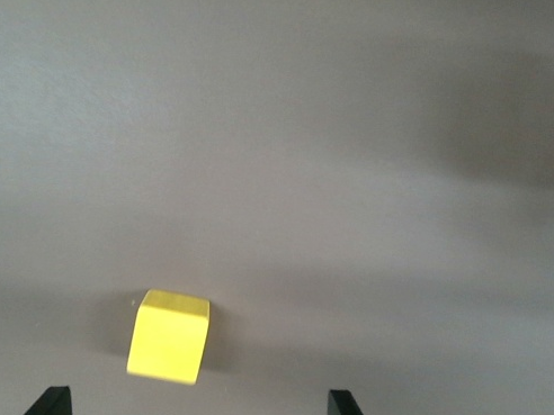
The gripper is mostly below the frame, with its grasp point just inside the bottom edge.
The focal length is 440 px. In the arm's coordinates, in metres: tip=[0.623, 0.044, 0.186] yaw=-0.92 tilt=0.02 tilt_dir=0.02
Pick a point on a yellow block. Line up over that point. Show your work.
Yellow block: pixel (173, 319)
Where the gripper would land: (214, 293)
Gap right in the picture ~ -0.027 m
Gap up in the picture ~ -0.009 m
Picture right, in the arm's axes = (cos(yaw), sin(yaw)) = (cos(-0.92), sin(-0.92)) = (0.606, -0.796)
Picture up, in the arm's axes = (-sin(yaw), cos(yaw)) = (0.796, 0.606)
Move = gap right * picture right + gap up * picture up = -0.027 * (0.606, -0.796) + (-0.009) * (0.796, 0.606) = (-0.024, 0.016) m
Target = tip + move = (0.623, 0.044) + (-0.024, 0.016) = (0.599, 0.060) m
Distance to move = sqrt((-0.024)**2 + 0.016**2) = 0.029 m
Lined up to begin with (within 0.02 m)? 0.029 >= 0.02, so no
